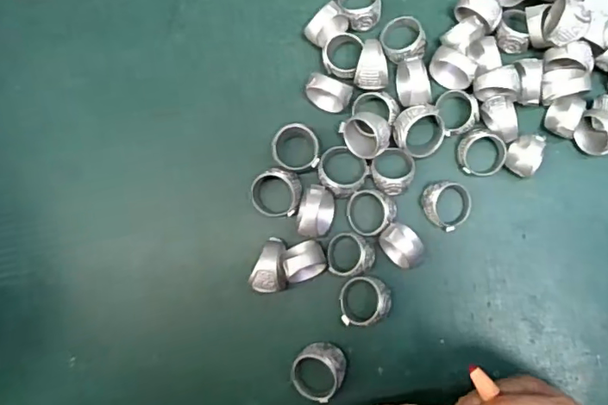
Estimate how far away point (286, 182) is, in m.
0.284
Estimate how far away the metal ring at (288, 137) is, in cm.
29.7
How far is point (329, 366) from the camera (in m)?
0.268
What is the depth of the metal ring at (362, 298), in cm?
28.4
